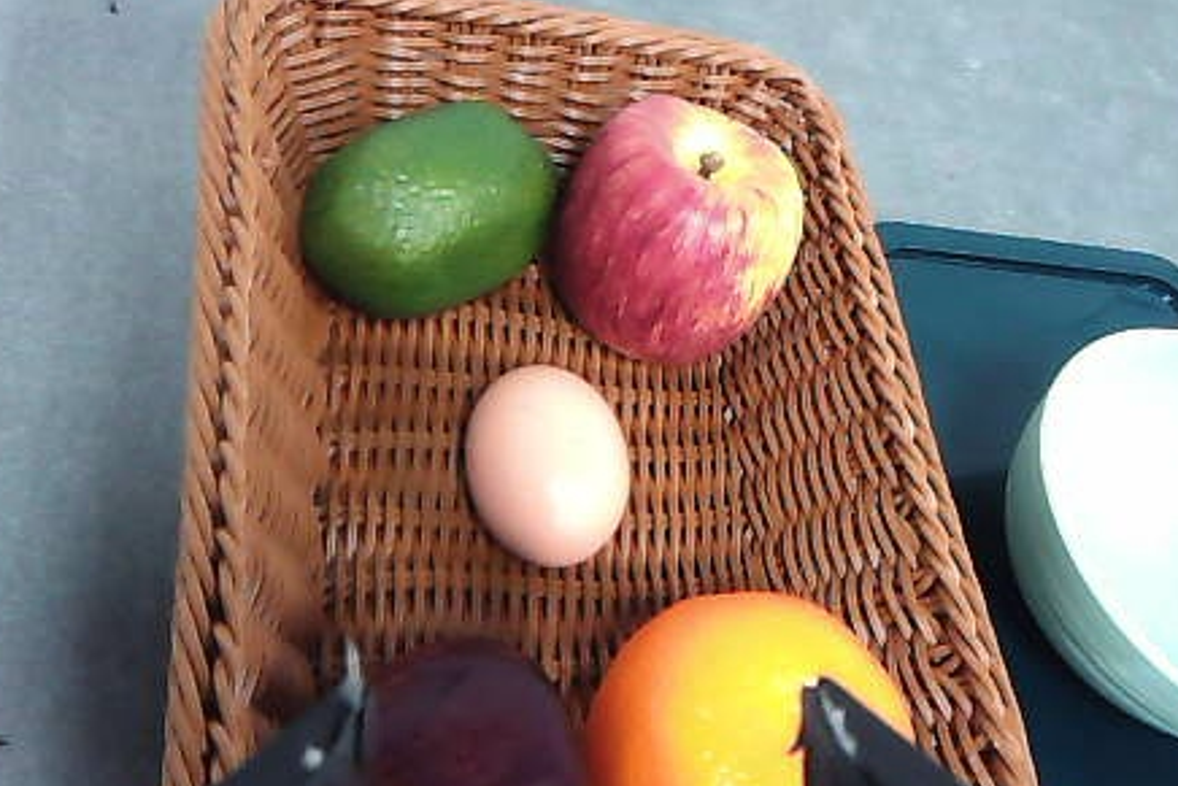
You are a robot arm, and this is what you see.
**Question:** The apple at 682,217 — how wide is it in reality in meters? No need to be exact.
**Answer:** 0.07

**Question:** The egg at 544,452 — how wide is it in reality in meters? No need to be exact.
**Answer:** 0.04

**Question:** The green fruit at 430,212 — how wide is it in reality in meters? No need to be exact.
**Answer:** 0.05

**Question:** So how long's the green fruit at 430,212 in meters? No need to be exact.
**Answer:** 0.08

